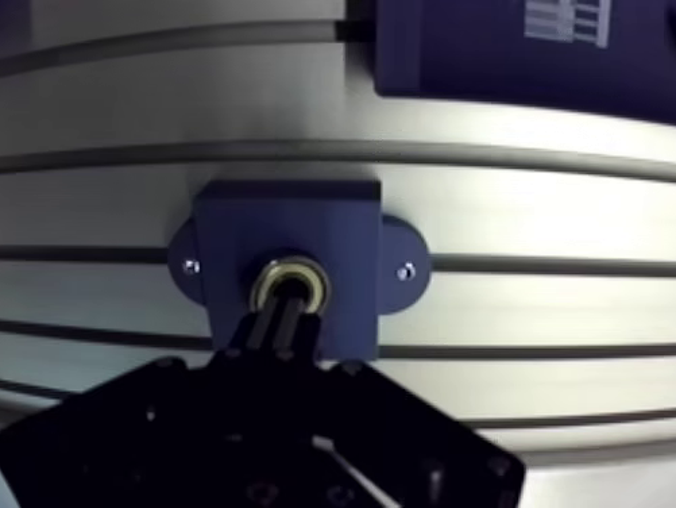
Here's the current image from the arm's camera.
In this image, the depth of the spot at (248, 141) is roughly 21.4 cm.
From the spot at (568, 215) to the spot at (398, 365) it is 11.1 cm.
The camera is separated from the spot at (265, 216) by 20.2 cm.
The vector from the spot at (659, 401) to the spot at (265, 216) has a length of 24.7 cm.
